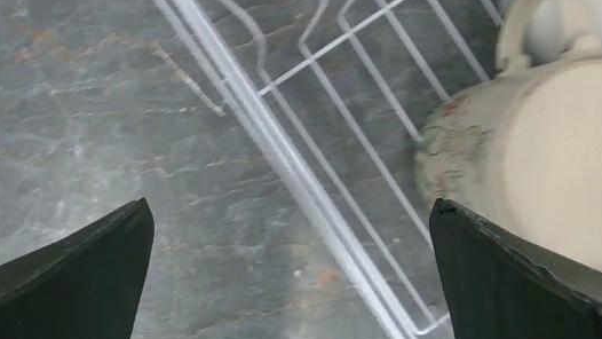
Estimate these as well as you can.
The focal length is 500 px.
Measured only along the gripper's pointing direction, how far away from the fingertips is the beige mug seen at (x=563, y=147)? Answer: about 55 mm
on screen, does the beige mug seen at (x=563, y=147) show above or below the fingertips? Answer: above
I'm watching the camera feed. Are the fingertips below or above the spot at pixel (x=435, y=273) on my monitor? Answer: above
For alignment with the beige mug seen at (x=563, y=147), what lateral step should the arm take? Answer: 116 mm to the right
